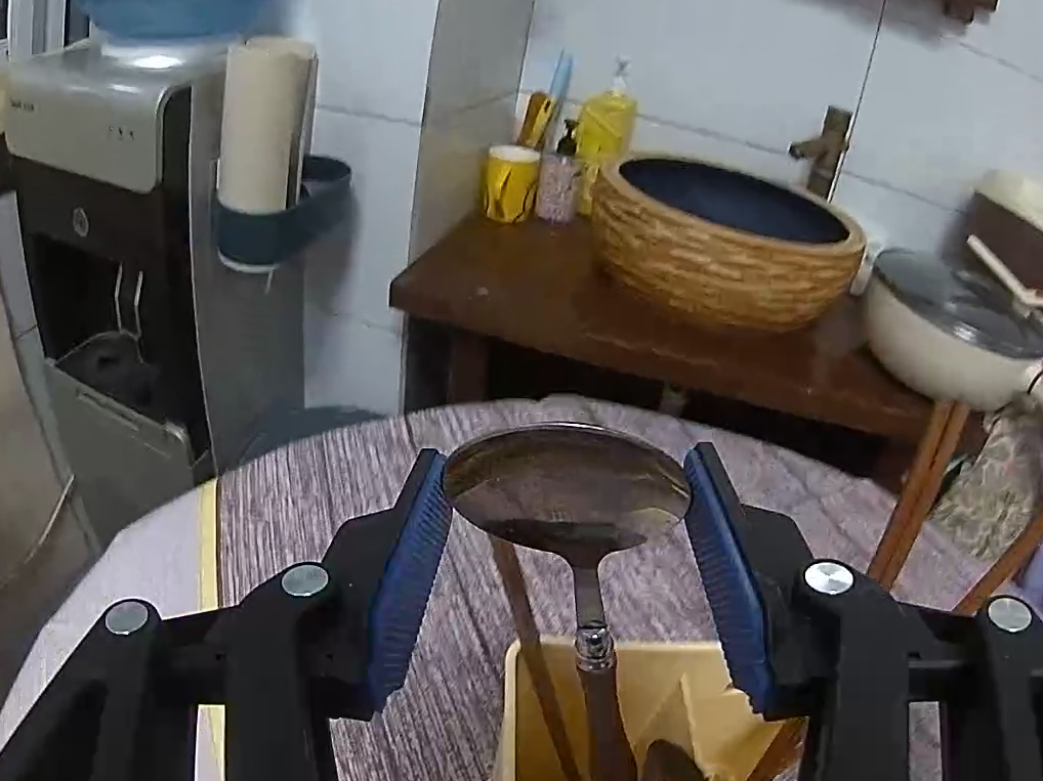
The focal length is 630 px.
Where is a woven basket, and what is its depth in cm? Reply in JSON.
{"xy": [704, 270], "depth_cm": 69.9}
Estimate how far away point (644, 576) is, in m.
0.414
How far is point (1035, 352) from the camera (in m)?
0.628
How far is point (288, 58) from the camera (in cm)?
51.1
